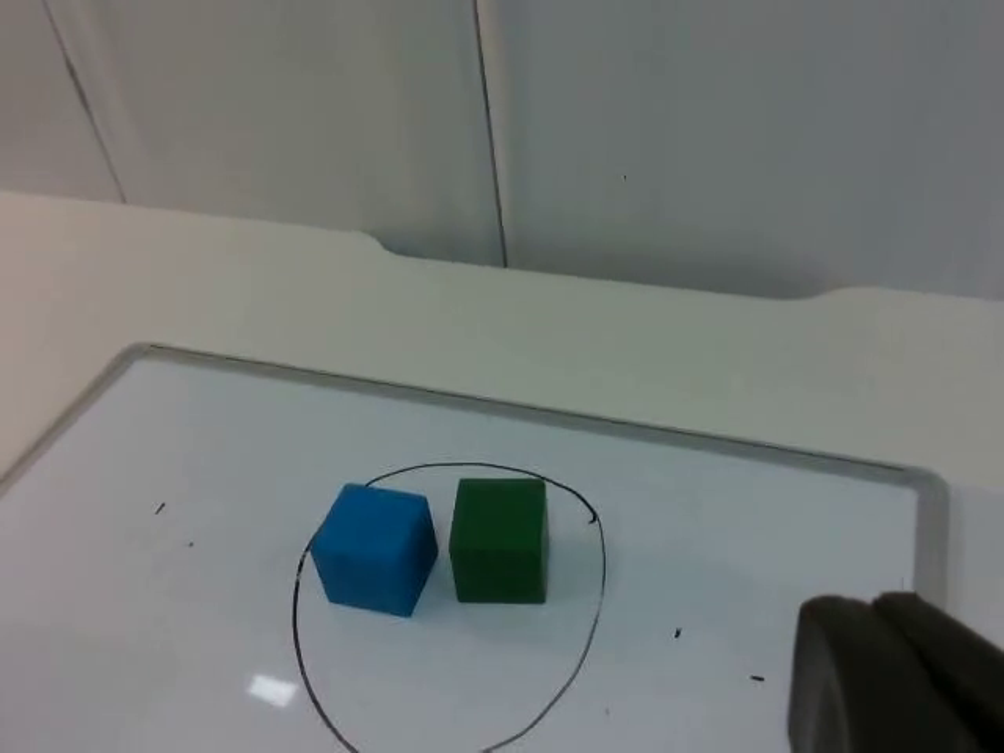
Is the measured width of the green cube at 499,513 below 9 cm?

Yes.

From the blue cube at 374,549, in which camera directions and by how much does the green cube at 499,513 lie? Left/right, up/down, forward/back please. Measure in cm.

Right 6.5 cm, up 1.8 cm, forward 0.7 cm.

